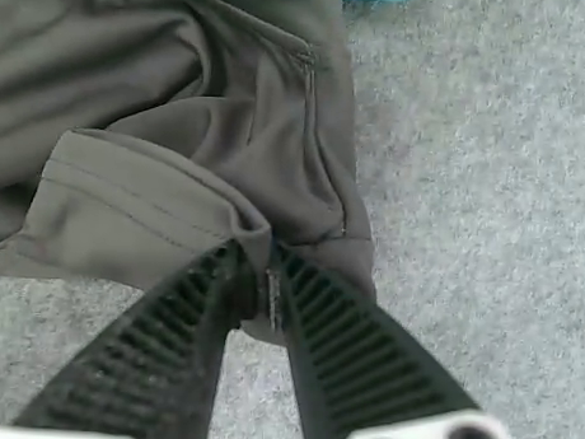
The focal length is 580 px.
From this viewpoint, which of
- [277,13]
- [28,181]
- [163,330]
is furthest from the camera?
[28,181]

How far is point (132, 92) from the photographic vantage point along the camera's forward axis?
19.9 centimetres

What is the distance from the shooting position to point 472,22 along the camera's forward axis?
252 millimetres

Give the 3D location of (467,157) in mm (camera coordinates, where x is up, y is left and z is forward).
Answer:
(29, -81, 268)

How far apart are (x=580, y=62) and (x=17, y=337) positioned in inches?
10.89

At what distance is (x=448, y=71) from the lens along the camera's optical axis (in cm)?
25.5

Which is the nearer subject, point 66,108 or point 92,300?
point 66,108

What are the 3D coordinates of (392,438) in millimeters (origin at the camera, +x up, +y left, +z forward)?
(-29, -13, 79)

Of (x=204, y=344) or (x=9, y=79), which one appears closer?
(x=204, y=344)

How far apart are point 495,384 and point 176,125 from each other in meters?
0.215

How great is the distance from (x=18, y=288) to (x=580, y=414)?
11.48 inches

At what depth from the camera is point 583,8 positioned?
0.265m

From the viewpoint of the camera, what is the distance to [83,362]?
0.311ft

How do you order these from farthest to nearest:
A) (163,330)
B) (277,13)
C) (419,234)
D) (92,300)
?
(419,234)
(92,300)
(277,13)
(163,330)

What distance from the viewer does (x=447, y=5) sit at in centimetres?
24.7

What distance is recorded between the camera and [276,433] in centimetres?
27.5

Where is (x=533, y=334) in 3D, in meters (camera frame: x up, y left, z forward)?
(-0.058, -0.124, 0.303)

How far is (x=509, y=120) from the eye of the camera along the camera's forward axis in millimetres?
269

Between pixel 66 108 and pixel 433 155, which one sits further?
pixel 433 155

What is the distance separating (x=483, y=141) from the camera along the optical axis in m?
0.268

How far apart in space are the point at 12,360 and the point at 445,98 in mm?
212

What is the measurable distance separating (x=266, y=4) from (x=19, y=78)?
0.086m

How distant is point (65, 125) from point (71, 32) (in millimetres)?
31
